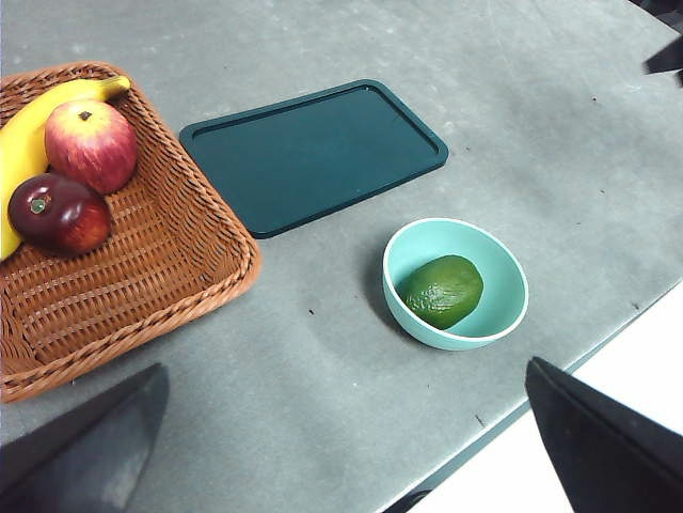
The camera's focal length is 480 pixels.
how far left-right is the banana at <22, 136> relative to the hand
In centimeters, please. 26.8cm left.
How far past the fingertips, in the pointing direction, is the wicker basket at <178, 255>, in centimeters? 27.8cm.
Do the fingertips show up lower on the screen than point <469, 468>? No.
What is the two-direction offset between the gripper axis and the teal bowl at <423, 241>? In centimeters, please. 6.5cm right / 6.7cm down.
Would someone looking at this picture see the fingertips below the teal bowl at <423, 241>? Yes.
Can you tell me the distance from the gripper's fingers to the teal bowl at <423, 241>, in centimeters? 32.0cm.
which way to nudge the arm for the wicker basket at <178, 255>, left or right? Left.
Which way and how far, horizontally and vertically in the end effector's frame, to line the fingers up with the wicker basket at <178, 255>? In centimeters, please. 14.5cm left / 7.2cm down.
